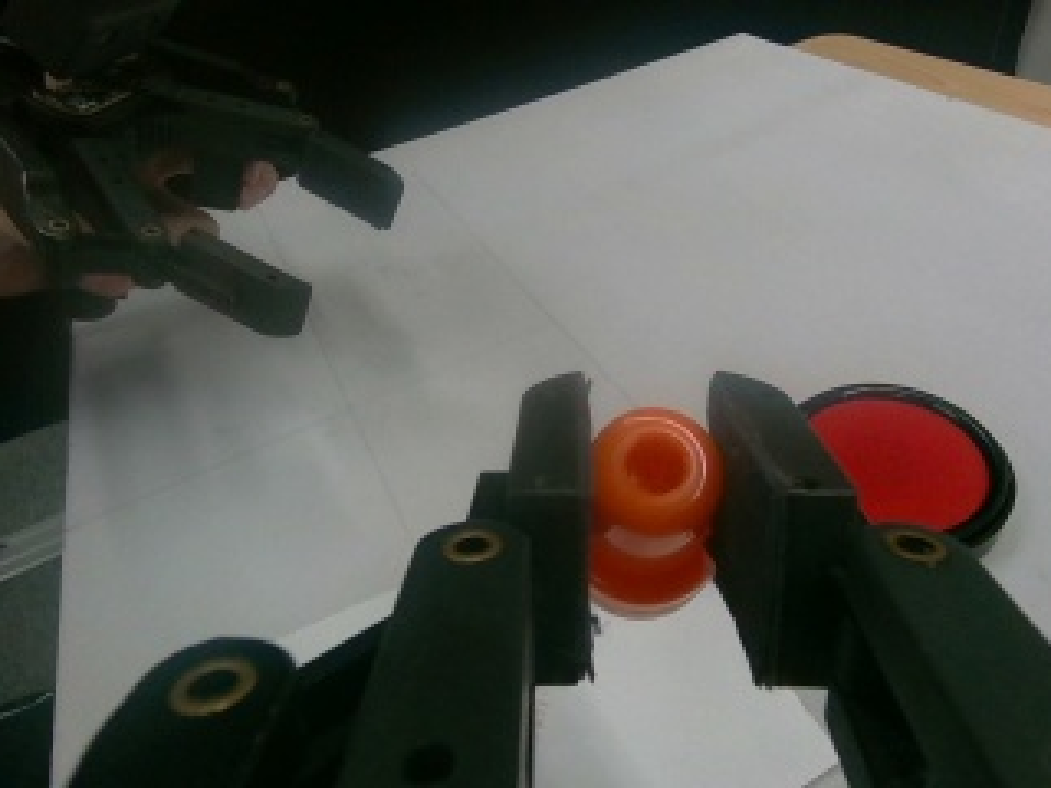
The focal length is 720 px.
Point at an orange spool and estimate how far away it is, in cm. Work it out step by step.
Pixel: (658, 467)
Opposite edges: (653, 613), (660, 409)
Size in the image = sqrt((660 - 653)^2 + (613 - 409)^2) = 204 px
True size ≈ 2.7 cm
Distance = focal length * true size / size in the image = 720 * 2.7 / 204 = 9.5 cm
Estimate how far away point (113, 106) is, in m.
0.228
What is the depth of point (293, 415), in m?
0.286
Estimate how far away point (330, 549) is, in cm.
23.3
